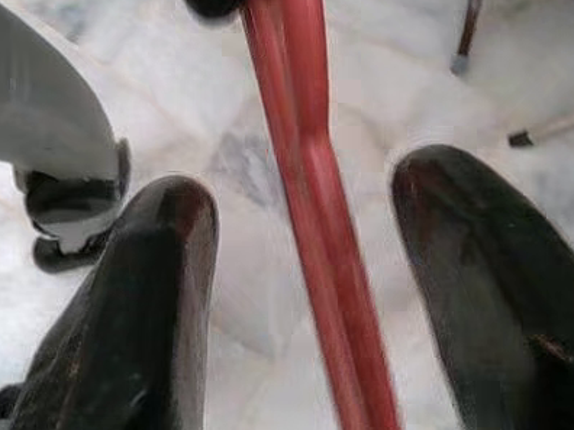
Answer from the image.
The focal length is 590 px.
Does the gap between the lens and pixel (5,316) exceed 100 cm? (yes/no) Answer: No.
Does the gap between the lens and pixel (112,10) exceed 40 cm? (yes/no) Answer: Yes.
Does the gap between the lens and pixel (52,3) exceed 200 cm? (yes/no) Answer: No.
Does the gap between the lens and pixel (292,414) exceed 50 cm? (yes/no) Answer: Yes.
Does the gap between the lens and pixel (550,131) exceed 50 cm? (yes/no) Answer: Yes.
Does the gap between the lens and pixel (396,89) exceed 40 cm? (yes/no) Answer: Yes.
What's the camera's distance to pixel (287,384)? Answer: 77 cm.
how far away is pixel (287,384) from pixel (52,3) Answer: 73 cm.
